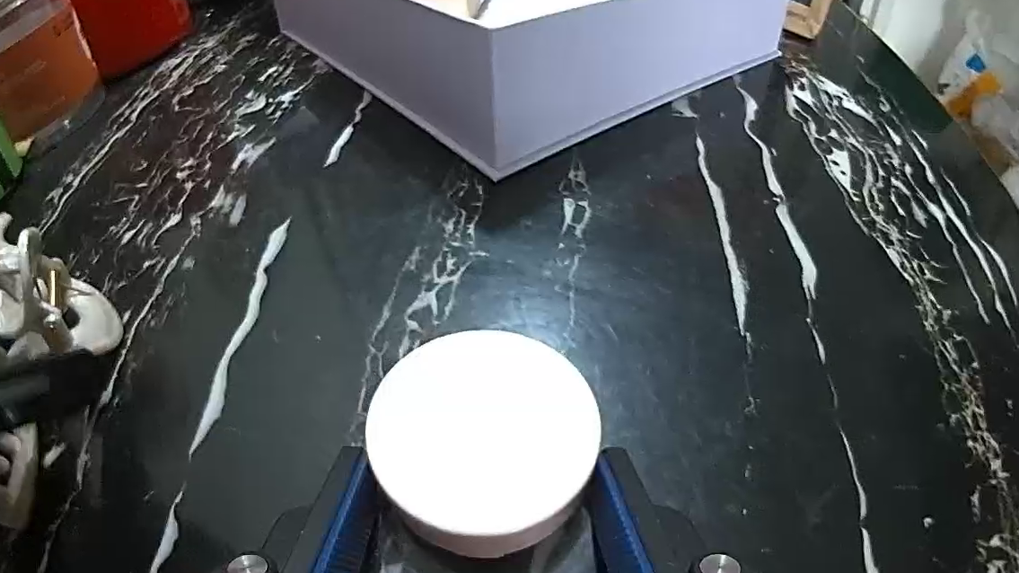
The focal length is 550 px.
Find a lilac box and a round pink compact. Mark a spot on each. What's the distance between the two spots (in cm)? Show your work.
Lilac box: pixel (586, 59), depth ≈ 18.4 cm
Round pink compact: pixel (482, 428), depth ≈ 11.2 cm
Difference in the image plane ≈ 12.2 cm
Depth difference = 18.4 - 11.2 = 7.2 cm
Total distance = √(difference in the image plane² + depth difference²) = √(12.2² + 7.2²) = 14.2 cm
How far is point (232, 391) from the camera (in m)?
0.146
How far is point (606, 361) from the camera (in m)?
0.148
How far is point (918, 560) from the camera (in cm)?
10.3
